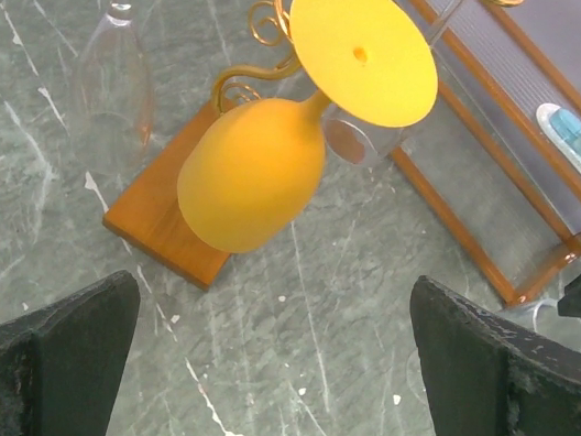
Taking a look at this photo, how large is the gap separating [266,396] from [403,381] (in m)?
0.155

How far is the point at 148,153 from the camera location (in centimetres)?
51.9

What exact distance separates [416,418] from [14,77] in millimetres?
555

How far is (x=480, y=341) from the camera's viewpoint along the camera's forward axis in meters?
0.094

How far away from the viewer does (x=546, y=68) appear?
0.599 m

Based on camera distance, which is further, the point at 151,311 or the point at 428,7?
the point at 428,7

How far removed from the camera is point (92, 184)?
0.481m

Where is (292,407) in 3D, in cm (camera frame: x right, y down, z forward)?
(0.2, 18.2, 45.0)

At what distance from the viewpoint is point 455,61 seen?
753 millimetres

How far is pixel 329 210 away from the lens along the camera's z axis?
57.2 cm

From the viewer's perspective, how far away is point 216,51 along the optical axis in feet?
2.048

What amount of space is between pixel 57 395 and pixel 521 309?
599 millimetres

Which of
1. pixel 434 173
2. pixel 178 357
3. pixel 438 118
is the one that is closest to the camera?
pixel 178 357

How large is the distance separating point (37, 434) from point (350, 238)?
19.32 inches

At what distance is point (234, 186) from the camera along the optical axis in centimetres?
27.4

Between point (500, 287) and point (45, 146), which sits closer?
point (45, 146)

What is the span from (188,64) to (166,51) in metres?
0.031

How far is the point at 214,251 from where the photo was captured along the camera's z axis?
0.472 meters

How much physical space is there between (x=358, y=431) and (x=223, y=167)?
32.3 centimetres

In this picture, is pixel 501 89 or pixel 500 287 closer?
pixel 501 89

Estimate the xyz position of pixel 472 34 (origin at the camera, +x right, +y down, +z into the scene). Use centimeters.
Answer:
(22.4, -22.5, 58.3)

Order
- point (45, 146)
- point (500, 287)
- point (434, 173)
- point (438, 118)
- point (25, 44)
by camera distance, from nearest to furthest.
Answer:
1. point (45, 146)
2. point (25, 44)
3. point (500, 287)
4. point (434, 173)
5. point (438, 118)

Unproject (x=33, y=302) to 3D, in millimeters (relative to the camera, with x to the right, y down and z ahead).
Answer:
(-224, 74, 412)
